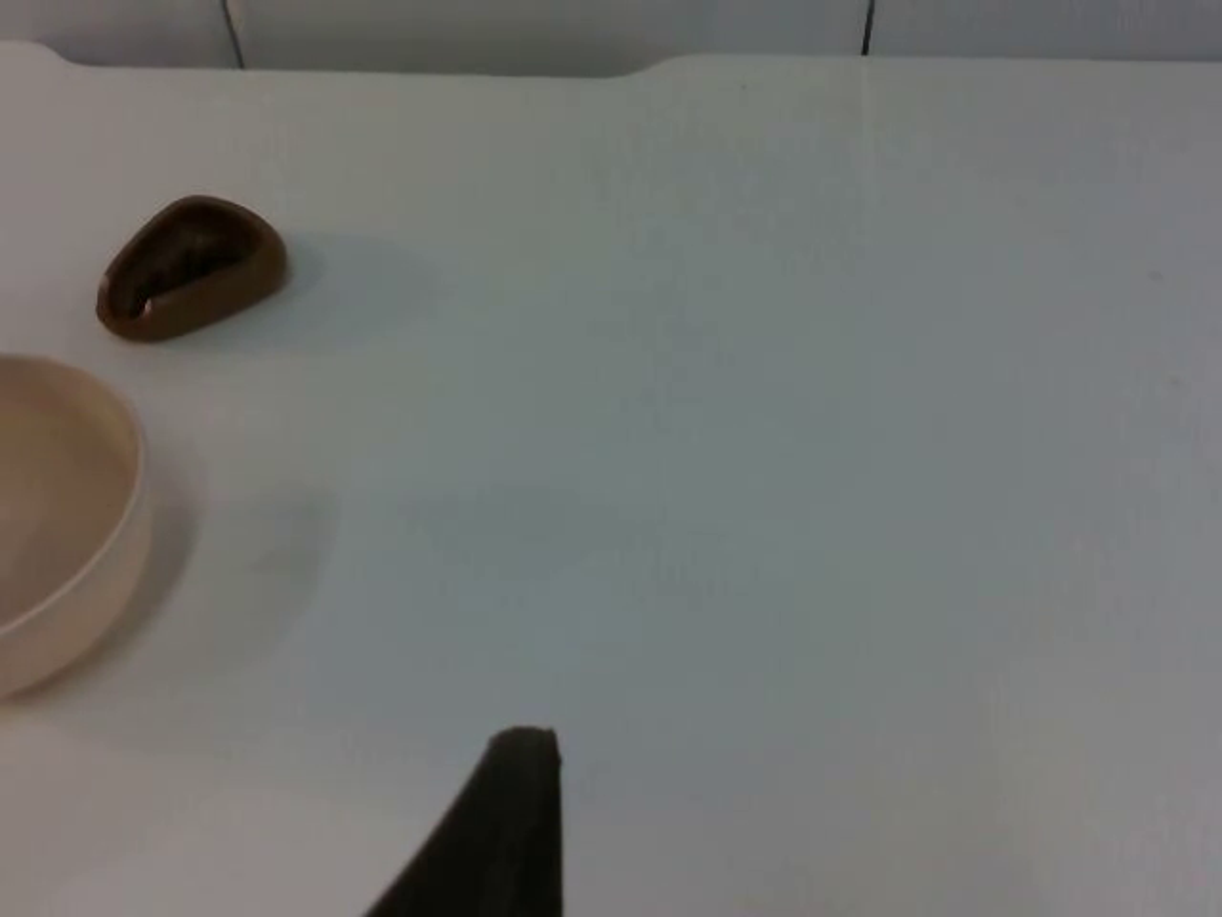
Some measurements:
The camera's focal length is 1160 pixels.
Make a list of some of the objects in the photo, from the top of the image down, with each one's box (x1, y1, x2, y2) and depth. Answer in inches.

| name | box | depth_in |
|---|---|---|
| brown ceramic dish | [97, 197, 286, 342] | 22.8 |
| beige bowl | [0, 355, 151, 697] | 19.6 |

